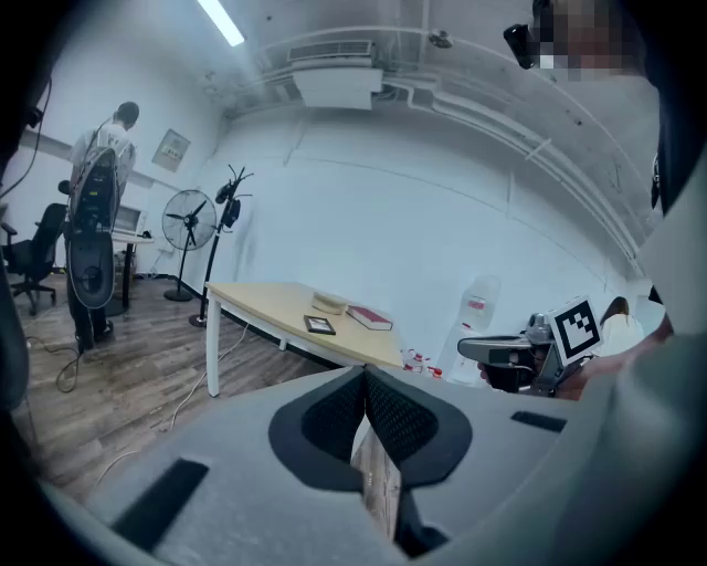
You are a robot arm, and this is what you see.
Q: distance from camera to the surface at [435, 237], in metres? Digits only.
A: 1.46
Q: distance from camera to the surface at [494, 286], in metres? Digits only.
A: 1.16
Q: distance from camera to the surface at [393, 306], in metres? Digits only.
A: 1.52
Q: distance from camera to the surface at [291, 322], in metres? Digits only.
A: 0.63
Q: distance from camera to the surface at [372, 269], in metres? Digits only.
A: 1.55
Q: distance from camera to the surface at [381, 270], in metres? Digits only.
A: 1.53
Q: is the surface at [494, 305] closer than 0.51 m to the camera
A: No
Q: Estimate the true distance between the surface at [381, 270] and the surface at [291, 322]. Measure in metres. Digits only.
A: 1.06
